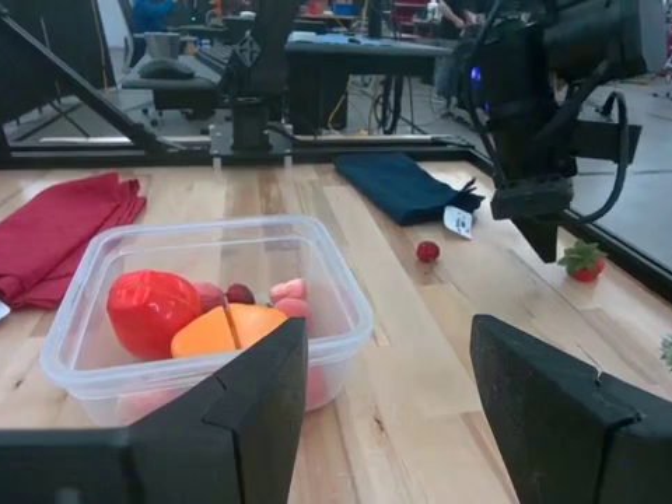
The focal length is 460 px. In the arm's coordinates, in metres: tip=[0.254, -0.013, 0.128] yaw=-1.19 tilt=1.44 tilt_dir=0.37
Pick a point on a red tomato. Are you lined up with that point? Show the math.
Red tomato: at (154, 298)
Going straight down, the gripper lands: below the image
Error right in the image: about -0.127 m
Error up in the image: about 0.153 m
Image right, in the arm's axes = (cos(yaw), sin(yaw)) = (cos(-1.19), sin(-1.19)) = (0.372, -0.928)
Image up, in the arm's axes = (-sin(yaw), cos(yaw)) = (0.928, 0.372)
Move = error right * image right + error up * image up = -0.127 * (0.372, -0.928) + 0.153 * (0.928, 0.372) = (0.095, 0.175) m
Target = tip + move = (0.254, -0.013) + (0.095, 0.175) = (0.349, 0.162) m
Distance to move = sqrt(0.095^2 + 0.175^2) = 0.199 m
Lined up (within 0.02 m)? 0.199 >= 0.02, so no
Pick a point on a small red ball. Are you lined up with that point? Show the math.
Small red ball: at (427, 249)
Going straight down, the gripper lands: below the image
Error right in the image: about 0.079 m
Error up in the image: about 0.316 m
Image right, in the arm's axes = (cos(yaw), sin(yaw)) = (cos(-1.19), sin(-1.19)) = (0.372, -0.928)
Image up, in the arm's axes = (-sin(yaw), cos(yaw)) = (0.928, 0.372)
Move = error right * image right + error up * image up = 0.079 * (0.372, -0.928) + 0.316 * (0.928, 0.372) = (0.323, 0.044) m
Target = tip + move = (0.254, -0.013) + (0.323, 0.044) = (0.577, 0.031) m
Distance to move = sqrt(0.323^2 + 0.044^2) = 0.326 m
Lined up (within 0.02 m)? 0.326 >= 0.02, so no
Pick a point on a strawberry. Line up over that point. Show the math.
Strawberry: at (584, 261)
Going straight down, the gripper lands: below the image
Error right in the image: about 0.226 m
Error up in the image: about 0.294 m
Image right, in the arm's axes = (cos(yaw), sin(yaw)) = (cos(-1.19), sin(-1.19)) = (0.372, -0.928)
Image up, in the arm's axes = (-sin(yaw), cos(yaw)) = (0.928, 0.372)
Move = error right * image right + error up * image up = 0.226 * (0.372, -0.928) + 0.294 * (0.928, 0.372) = (0.357, -0.100) m
Target = tip + move = (0.254, -0.013) + (0.357, -0.100) = (0.611, -0.113) m
Distance to move = sqrt(0.357^2 + (-0.100)^2) = 0.371 m
Lined up already (within 0.02 m)? 0.371 >= 0.02, so no
